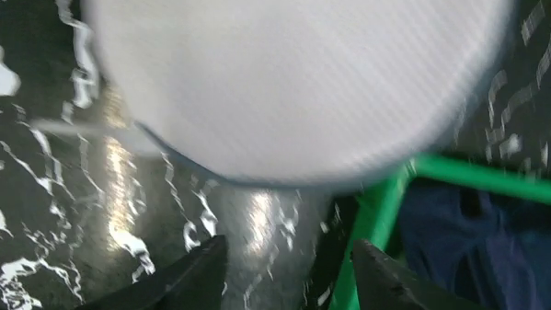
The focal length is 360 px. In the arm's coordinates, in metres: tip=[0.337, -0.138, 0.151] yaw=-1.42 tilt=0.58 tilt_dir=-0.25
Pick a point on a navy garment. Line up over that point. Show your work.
Navy garment: pixel (501, 251)
Spot straight below the gripper: (248, 165)
Gap right in the picture ~ 0.197 m
Gap up in the picture ~ -0.067 m
Picture right, in the arm's axes = (cos(yaw), sin(yaw)) = (cos(-1.42), sin(-1.42)) = (0.150, -0.989)
Picture up, in the arm's axes = (-sin(yaw), cos(yaw)) = (0.989, 0.150)
Move = gap right * picture right + gap up * picture up = 0.197 * (0.150, -0.989) + (-0.067) * (0.989, 0.150) = (-0.037, -0.205) m
New position = tip + move = (0.337, -0.138) + (-0.037, -0.205) = (0.300, -0.343) m
Length of the move = sqrt((-0.037)**2 + (-0.205)**2) = 0.208 m
Lined up before the move (within 0.02 m)? 0.208 >= 0.02, so no
